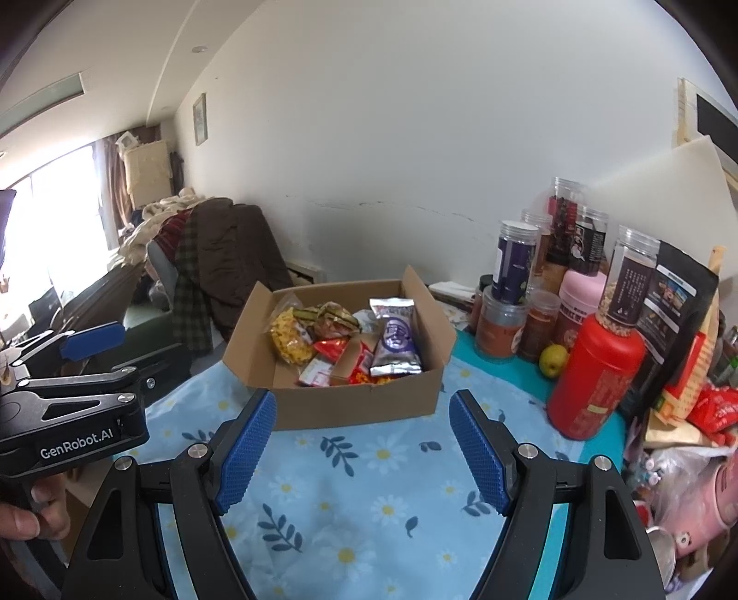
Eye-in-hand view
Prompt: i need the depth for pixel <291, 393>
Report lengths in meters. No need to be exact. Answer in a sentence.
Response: Looking through the camera, pixel <291, 393> is about 0.30 meters away.

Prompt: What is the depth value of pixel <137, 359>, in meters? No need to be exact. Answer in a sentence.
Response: Pixel <137, 359> is at a depth of 0.10 meters.

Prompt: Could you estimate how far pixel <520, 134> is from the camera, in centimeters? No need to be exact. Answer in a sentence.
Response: From where the picture was taken, pixel <520, 134> is about 41 centimeters away.

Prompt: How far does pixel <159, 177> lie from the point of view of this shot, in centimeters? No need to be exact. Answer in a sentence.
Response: From where the picture was taken, pixel <159, 177> is about 207 centimeters away.

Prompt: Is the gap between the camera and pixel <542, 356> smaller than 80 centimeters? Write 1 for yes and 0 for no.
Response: 1

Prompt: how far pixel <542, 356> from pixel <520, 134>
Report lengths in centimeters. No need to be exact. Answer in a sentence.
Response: distance from pixel <542, 356> to pixel <520, 134> is roughly 42 centimeters

